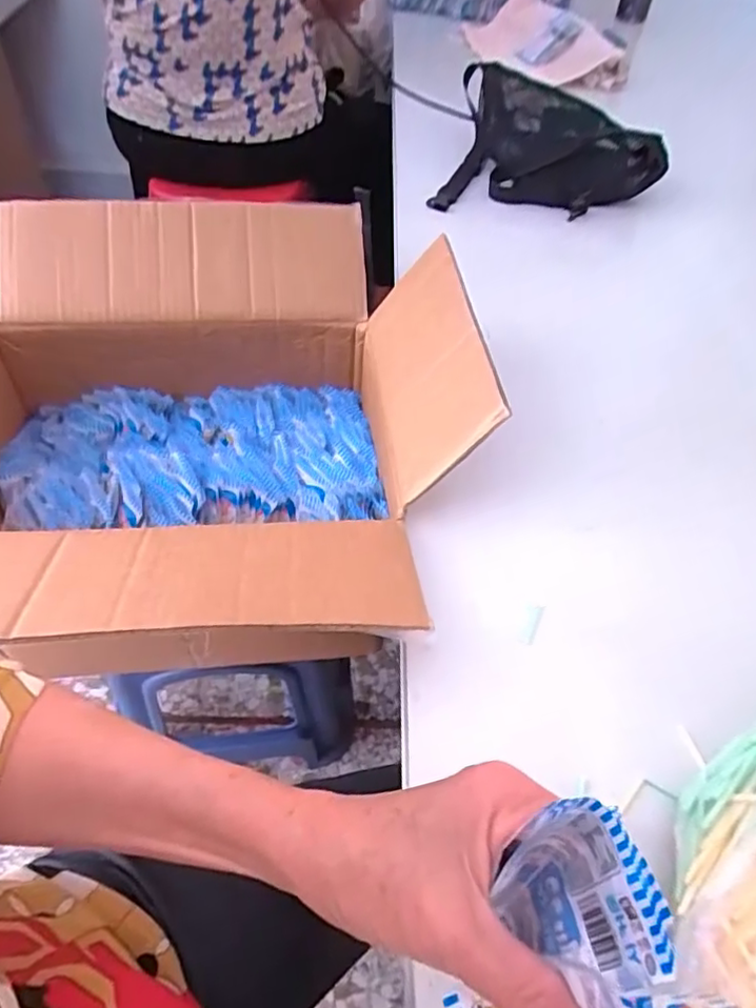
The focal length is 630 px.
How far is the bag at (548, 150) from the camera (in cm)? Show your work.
Endpoints: (457, 168), (668, 166)
Physical size: about 28.6 cm
Size in pixels = sqrt((668 - 457)^2 + (168 - 166)^2) = 211 px
Depth = focal length * physical size / size in pixels = 630 * 28.6 / 211 = 85.4 cm
